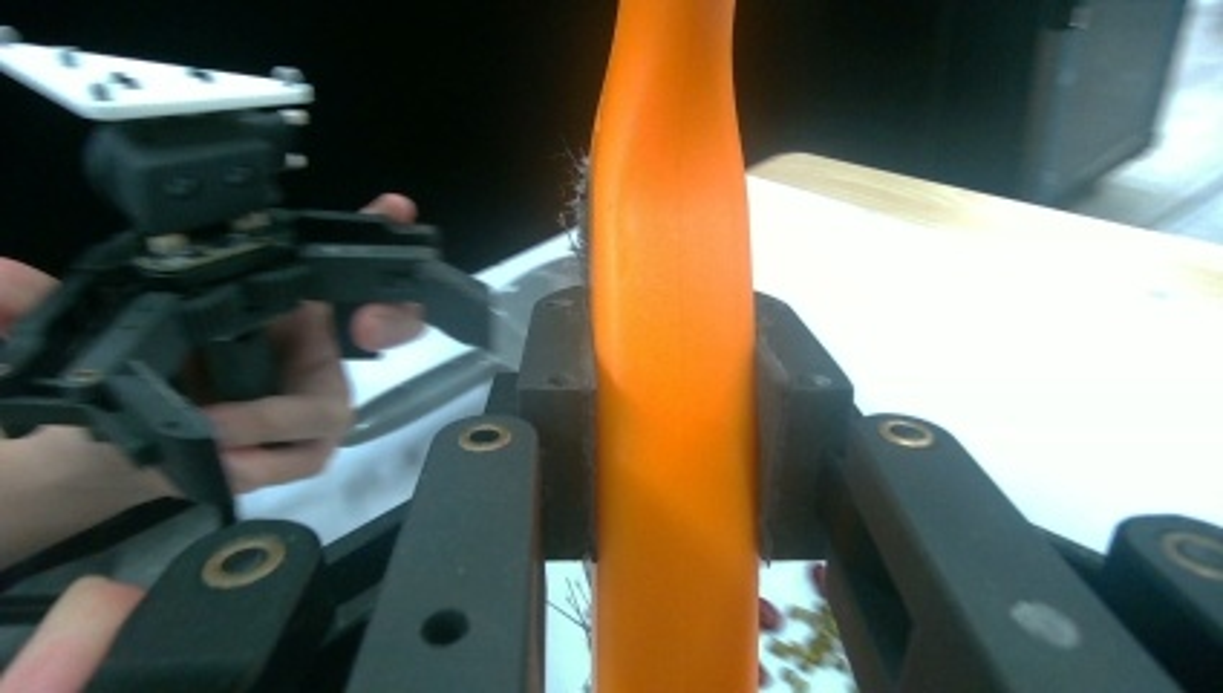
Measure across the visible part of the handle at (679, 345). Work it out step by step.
True size: about 2.2 cm
Opposite edges: (593, 347), (754, 345)
Size in the image = sqrt((754 - 593)^2 + (347 - 345)^2) = 161 px
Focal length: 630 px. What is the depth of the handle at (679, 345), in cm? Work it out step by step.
Depth = focal length * true size / size in the image = 630 * 2.2 / 161 = 8.6 cm
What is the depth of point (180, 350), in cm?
19.2
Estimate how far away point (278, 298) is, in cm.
21.7
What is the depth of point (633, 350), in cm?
8.3
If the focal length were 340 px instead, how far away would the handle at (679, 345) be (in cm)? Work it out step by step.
Depth = focal length * true size / size in the image = 340 * 2.2 / 161 = 4.6 cm
